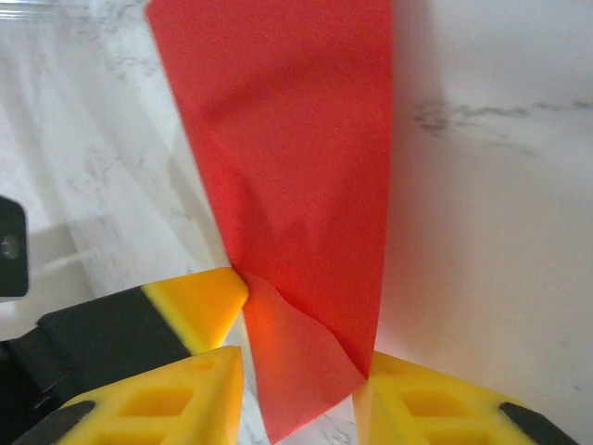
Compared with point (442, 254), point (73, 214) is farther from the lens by 39.7 cm.
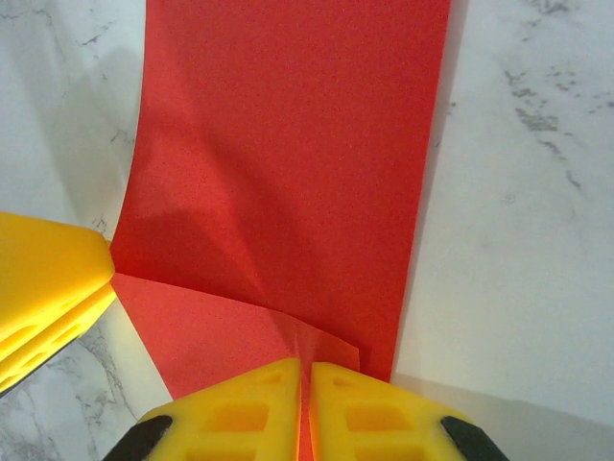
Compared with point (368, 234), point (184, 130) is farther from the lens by 3.2 cm.
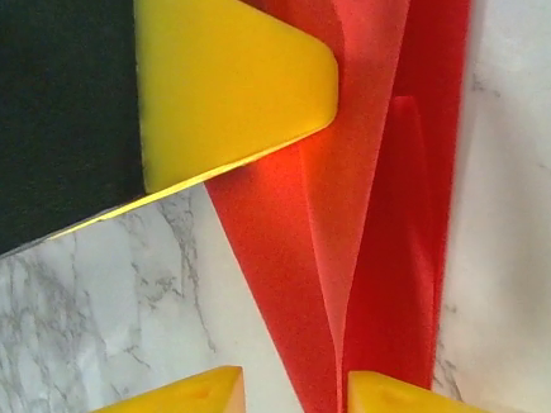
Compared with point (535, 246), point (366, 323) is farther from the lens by 2.0 cm.
